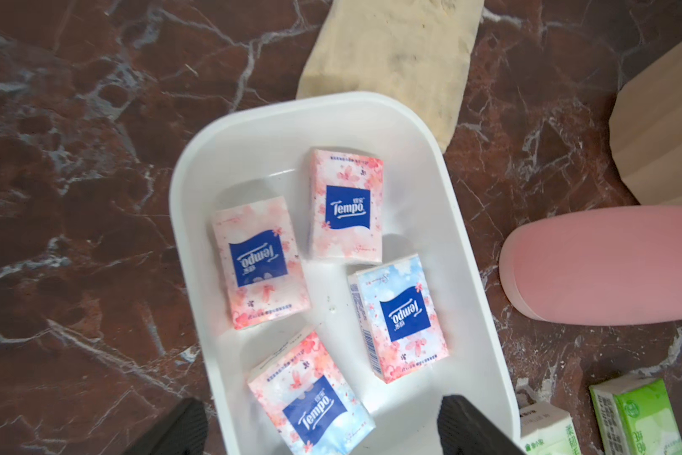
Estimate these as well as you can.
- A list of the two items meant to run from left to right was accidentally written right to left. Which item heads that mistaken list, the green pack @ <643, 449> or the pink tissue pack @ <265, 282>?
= the green pack
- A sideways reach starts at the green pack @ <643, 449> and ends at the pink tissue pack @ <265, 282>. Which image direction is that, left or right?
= left
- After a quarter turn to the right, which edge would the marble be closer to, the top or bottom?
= top
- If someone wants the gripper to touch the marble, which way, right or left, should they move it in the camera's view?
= left
